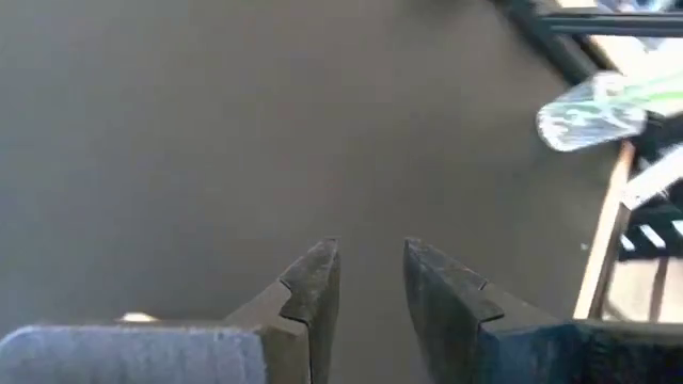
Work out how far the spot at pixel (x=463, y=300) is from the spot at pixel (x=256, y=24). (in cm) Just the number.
31
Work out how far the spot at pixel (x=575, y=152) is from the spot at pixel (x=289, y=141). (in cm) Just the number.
38
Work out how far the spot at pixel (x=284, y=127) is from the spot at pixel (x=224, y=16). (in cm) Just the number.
11
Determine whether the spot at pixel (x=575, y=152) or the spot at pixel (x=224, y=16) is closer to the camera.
spot at pixel (x=224, y=16)
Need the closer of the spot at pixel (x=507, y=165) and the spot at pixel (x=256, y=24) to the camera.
spot at pixel (x=256, y=24)
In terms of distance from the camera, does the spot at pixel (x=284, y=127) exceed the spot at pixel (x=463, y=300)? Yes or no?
yes
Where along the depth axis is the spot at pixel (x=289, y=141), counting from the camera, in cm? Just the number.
29
